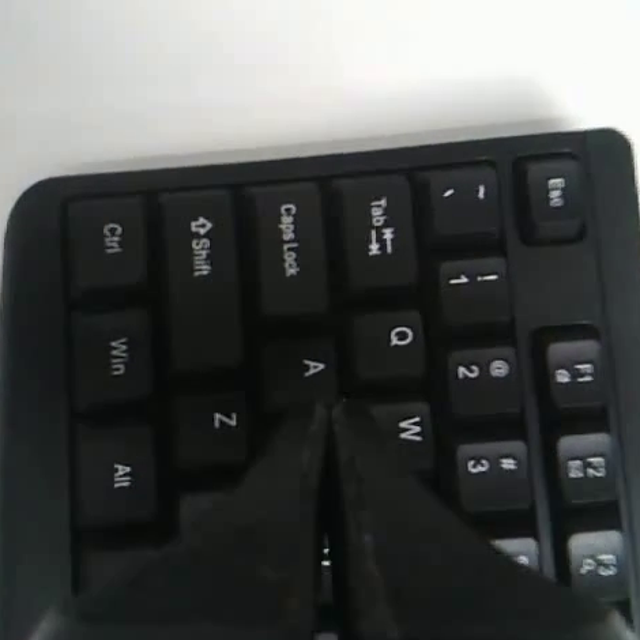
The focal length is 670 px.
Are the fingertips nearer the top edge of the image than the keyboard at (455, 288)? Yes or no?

No.

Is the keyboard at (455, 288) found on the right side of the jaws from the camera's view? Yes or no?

yes

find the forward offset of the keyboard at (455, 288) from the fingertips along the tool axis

Approximately 0.032 m.

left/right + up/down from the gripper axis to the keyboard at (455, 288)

0.027 m right and 0.026 m up.

